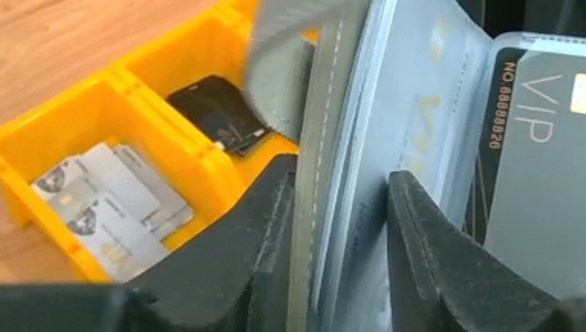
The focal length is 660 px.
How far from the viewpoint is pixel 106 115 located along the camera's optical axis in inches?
22.83

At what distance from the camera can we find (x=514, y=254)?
168 mm

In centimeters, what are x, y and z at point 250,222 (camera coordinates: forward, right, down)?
(10.8, -0.7, 0.9)

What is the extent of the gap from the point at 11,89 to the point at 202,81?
0.581 feet

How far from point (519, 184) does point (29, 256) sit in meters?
0.46

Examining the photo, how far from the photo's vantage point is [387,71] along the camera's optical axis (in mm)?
139

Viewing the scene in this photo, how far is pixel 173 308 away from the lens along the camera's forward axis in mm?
75

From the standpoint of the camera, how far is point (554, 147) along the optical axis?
0.17 m

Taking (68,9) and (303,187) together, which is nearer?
(303,187)

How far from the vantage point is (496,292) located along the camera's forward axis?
79 mm

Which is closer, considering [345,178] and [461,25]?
[345,178]

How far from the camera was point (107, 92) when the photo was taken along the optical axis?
22.02 inches

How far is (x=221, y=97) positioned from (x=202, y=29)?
0.221ft

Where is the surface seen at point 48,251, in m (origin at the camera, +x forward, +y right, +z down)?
(0.548, -0.191, 0.066)

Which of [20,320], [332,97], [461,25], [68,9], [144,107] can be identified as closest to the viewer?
[20,320]

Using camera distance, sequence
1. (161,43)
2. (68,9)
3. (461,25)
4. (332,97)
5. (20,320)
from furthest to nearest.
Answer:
(68,9), (161,43), (461,25), (332,97), (20,320)

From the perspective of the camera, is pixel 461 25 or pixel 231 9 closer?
pixel 461 25

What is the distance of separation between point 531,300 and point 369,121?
0.06 m

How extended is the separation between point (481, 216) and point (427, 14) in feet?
0.18

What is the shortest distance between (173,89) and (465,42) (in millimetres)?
491

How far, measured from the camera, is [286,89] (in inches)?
5.14

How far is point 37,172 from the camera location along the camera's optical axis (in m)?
0.57

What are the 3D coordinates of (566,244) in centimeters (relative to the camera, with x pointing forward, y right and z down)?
(16.3, 6.9, 2.0)
